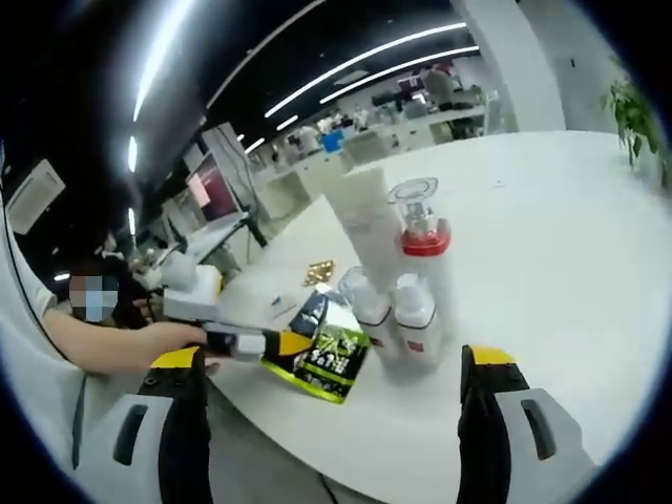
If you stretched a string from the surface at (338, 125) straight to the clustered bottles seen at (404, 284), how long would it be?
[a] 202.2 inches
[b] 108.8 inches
a
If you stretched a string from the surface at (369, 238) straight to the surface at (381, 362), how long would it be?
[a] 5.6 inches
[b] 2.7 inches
a
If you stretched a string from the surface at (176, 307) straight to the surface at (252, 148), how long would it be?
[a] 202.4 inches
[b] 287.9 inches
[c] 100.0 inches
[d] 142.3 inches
a
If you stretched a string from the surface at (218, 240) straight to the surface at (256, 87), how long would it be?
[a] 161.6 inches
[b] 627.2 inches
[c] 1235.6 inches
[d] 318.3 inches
a
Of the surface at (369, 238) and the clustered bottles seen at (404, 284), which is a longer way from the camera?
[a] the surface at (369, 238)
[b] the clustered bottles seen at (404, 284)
a
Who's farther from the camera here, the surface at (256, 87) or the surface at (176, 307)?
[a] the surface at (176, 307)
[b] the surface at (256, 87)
b
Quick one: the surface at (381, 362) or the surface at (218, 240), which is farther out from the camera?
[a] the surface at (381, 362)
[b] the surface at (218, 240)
b
